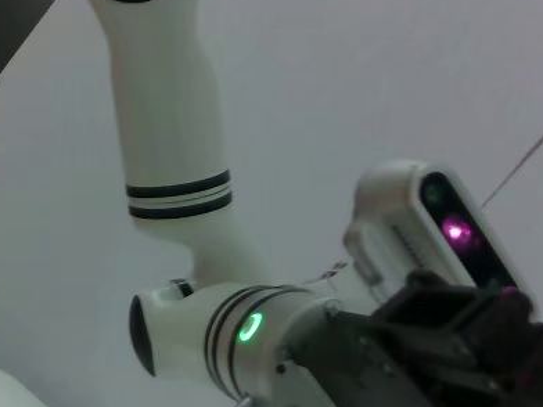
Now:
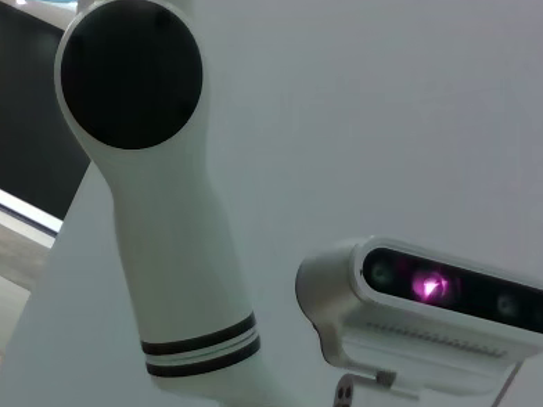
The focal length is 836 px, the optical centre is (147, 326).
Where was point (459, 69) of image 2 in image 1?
[410, 13]
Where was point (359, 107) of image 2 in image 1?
[313, 24]
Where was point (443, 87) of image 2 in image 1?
[392, 26]
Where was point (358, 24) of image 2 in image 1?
out of view
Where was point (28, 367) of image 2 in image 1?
out of view
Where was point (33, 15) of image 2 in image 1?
out of view
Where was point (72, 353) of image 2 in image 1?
out of view
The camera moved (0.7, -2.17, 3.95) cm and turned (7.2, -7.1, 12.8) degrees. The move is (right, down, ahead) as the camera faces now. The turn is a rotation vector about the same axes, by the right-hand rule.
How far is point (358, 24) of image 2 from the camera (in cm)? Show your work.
In image 1: out of view, so can't triangulate
Depth by eye ~ 65.6 cm
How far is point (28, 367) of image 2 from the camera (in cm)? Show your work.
In image 1: out of view, so can't triangulate
Depth by eye ~ 74.6 cm
